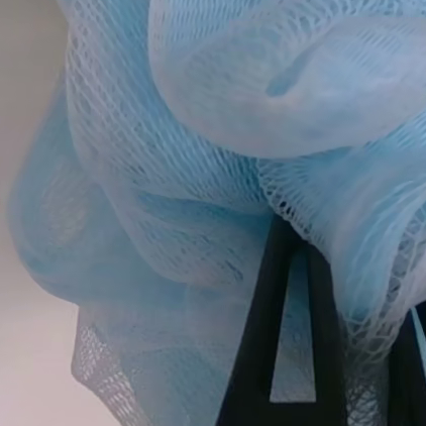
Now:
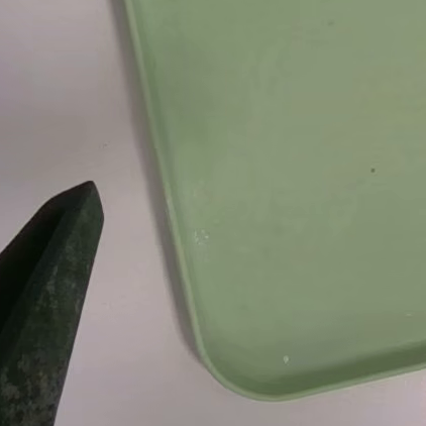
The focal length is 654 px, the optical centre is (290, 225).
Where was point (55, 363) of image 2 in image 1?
on the gripper
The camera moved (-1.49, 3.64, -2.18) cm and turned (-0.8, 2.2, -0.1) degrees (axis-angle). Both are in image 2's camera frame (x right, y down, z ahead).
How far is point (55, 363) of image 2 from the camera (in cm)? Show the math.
Same point in image 1: it moves with the camera, so can't triangulate
Estimated depth ≈ 9.8 cm
